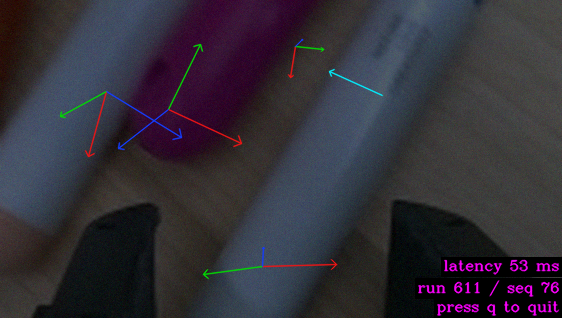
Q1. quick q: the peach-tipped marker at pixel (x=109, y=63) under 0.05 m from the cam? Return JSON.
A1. {"value": false}

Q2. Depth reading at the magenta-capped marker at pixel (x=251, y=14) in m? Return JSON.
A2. {"value_m": 0.109}

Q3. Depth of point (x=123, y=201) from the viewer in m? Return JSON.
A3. {"value_m": 0.115}

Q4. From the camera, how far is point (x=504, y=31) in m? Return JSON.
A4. {"value_m": 0.122}

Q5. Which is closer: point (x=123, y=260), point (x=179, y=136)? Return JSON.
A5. {"value": "point (x=123, y=260)"}

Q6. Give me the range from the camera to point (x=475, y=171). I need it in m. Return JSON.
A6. {"value_m": 0.116}

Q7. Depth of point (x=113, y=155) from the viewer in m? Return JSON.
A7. {"value_m": 0.116}

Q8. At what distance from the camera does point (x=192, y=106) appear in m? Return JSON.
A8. {"value_m": 0.106}

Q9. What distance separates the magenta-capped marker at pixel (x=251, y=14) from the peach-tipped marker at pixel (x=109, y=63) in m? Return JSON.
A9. {"value_m": 0.023}

